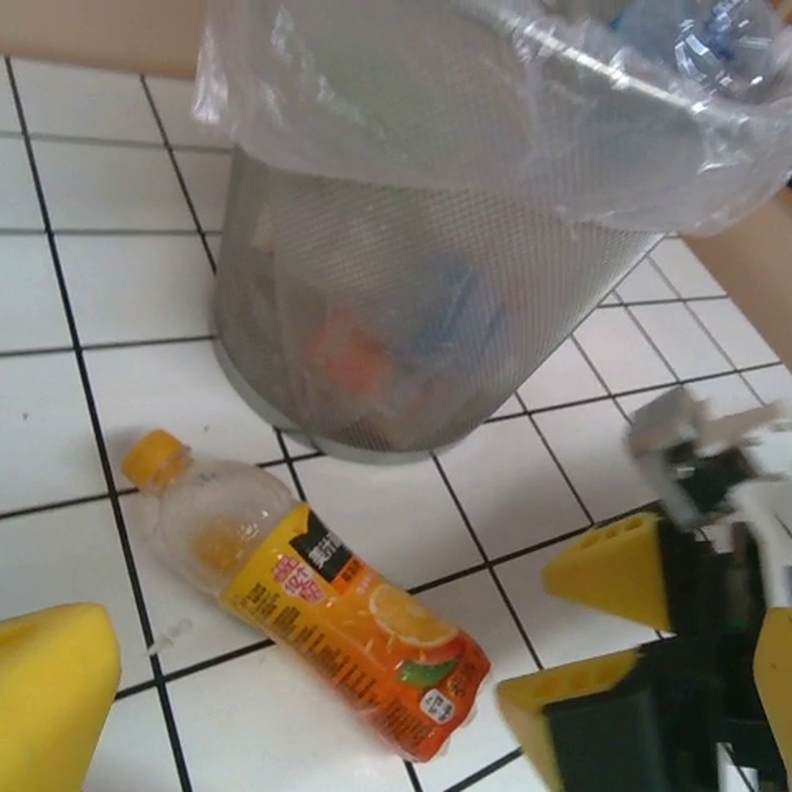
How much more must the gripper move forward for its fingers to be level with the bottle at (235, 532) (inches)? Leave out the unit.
6.8
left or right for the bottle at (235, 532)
left
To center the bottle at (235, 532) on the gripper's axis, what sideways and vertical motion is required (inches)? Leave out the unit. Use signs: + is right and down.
[-3.6, 4.5]
